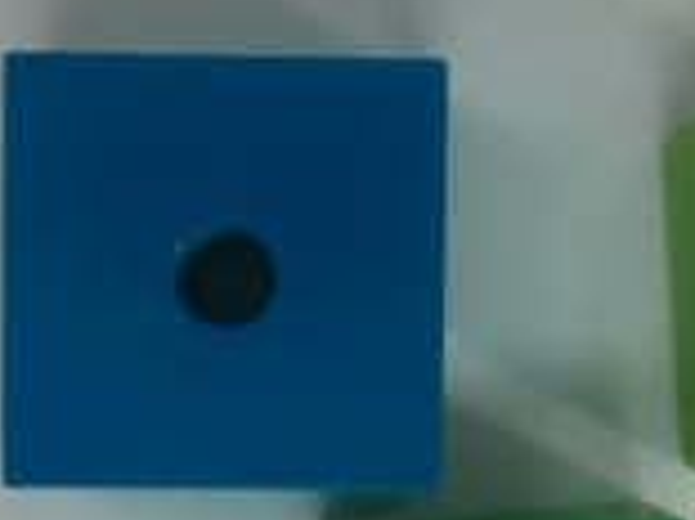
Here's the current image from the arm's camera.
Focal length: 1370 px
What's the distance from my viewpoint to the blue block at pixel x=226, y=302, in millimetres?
233 millimetres
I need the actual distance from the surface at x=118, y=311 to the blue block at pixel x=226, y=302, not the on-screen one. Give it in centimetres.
2.2 centimetres
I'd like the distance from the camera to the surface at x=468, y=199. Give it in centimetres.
24.8 centimetres
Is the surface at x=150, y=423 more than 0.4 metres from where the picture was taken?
No
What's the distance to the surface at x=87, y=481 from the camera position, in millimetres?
216 millimetres
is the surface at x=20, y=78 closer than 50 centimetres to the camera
Yes
